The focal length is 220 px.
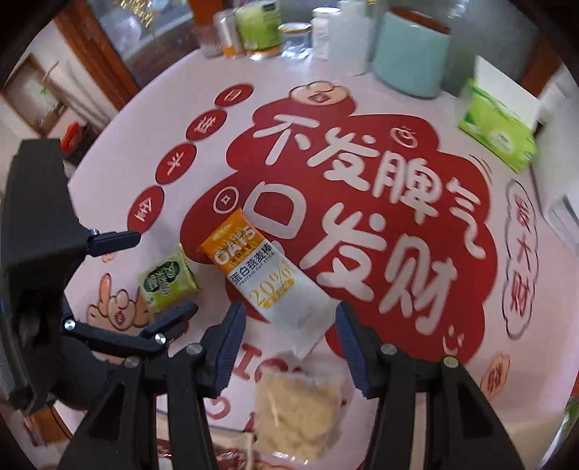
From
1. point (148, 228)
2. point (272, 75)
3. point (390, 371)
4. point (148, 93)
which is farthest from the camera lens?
point (148, 93)

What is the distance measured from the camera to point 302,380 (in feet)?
0.424

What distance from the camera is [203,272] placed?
0.185 metres

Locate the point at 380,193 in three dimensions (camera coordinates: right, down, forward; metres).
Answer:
(0.084, -0.052, 0.191)

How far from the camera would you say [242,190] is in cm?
20.5

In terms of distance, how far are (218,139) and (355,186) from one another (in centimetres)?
16.6

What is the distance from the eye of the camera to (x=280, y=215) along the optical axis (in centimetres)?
19.3

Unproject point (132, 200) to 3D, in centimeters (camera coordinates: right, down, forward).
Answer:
(-19.6, -6.0, 21.9)

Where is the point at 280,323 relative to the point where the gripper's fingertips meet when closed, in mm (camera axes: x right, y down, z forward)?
(-8, 16, 20)

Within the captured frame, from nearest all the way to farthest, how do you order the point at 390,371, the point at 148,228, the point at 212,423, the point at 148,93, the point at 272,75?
the point at 390,371 → the point at 212,423 → the point at 148,228 → the point at 272,75 → the point at 148,93

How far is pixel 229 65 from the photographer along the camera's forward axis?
29.0 cm

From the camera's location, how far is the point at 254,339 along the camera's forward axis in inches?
6.54

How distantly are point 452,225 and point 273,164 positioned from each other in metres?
0.192

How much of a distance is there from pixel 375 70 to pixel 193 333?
0.410 meters

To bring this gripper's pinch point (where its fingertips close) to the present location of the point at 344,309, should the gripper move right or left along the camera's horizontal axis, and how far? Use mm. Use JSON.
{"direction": "right", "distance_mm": 26}

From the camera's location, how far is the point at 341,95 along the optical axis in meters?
0.236

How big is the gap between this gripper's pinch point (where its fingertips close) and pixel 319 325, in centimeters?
3.7

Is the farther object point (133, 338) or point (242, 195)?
point (242, 195)

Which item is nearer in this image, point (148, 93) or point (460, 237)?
point (460, 237)

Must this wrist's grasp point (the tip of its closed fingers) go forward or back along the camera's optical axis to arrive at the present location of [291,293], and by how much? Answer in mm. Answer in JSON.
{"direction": "forward", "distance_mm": 27}

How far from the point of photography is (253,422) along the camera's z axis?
0.145 m

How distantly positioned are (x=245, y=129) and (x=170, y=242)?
0.152m

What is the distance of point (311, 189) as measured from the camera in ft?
0.650

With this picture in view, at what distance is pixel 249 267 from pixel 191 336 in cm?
8.5

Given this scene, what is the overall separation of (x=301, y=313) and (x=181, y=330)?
0.289 ft

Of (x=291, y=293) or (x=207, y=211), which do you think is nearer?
(x=291, y=293)

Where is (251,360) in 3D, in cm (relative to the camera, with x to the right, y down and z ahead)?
(-3.2, 9.1, 16.1)
